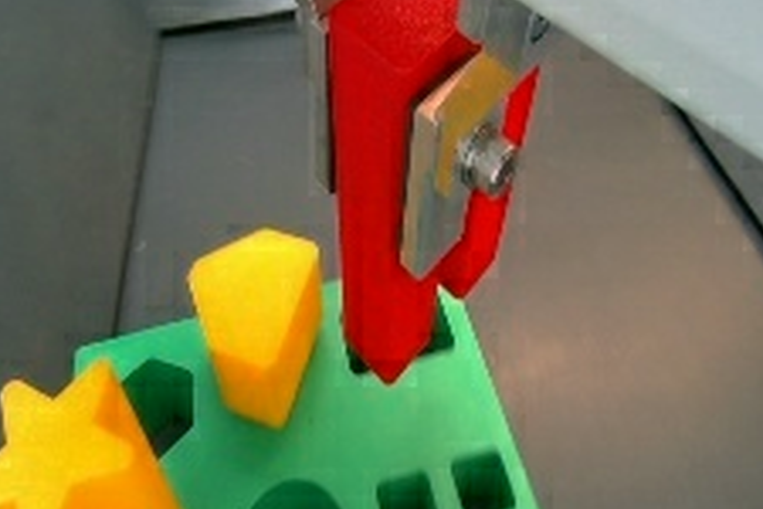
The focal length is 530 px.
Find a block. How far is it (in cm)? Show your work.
Pixel: (256, 296)
Edges: (205, 329), (317, 329)
Span in the image = 317 − 205 = 112 px
Actual span ≈ 5.9 cm
Depth = focal length × actual span / span in the image = 530 × 5.9 / 112 = 27.9 cm
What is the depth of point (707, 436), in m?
0.329
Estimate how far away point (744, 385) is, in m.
0.346
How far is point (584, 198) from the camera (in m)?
0.439
